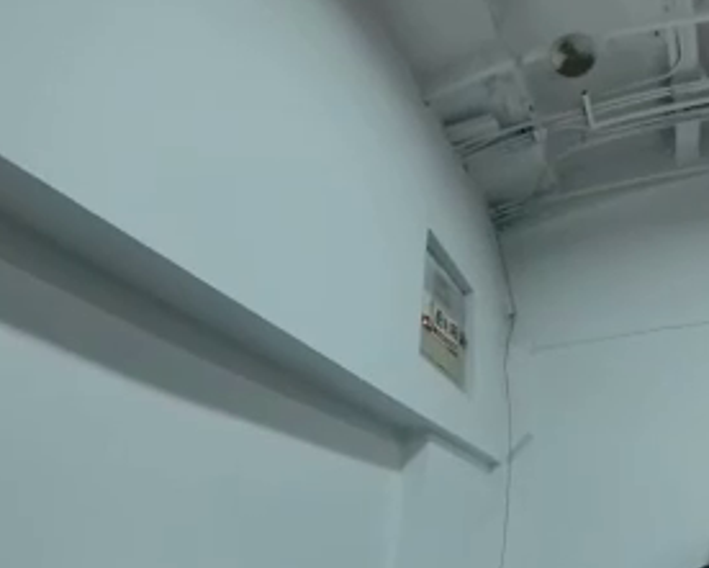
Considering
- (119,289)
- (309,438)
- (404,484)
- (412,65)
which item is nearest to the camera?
(119,289)

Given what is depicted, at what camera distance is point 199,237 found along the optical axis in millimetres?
676

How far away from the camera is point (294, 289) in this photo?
829mm

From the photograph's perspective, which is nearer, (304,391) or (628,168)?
(304,391)

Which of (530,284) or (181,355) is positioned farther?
(530,284)

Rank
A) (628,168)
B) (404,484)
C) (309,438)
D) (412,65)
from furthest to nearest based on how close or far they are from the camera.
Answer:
1. (628,168)
2. (412,65)
3. (404,484)
4. (309,438)

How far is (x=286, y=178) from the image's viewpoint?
91.3 centimetres

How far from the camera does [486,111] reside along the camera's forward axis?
6.349 ft

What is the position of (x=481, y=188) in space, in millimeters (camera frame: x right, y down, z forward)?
(742, -596, 2308)

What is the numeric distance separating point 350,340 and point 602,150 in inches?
84.26

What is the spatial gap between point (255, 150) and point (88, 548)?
2.662 feet

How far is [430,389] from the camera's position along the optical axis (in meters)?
1.20

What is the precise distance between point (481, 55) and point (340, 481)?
74.91 inches

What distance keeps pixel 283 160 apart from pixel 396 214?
0.51m

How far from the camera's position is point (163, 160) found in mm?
660

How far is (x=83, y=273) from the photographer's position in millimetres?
644

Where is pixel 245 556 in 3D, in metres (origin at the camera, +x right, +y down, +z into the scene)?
(-0.255, 0.557, 0.677)

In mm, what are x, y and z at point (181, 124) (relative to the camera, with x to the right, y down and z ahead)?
(-315, -300, 711)

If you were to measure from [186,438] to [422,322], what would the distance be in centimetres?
90.6

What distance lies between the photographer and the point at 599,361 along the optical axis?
1.64 metres

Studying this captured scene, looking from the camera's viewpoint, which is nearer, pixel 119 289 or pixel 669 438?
pixel 119 289

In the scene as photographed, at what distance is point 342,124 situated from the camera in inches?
46.80

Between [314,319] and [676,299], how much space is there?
1814 mm
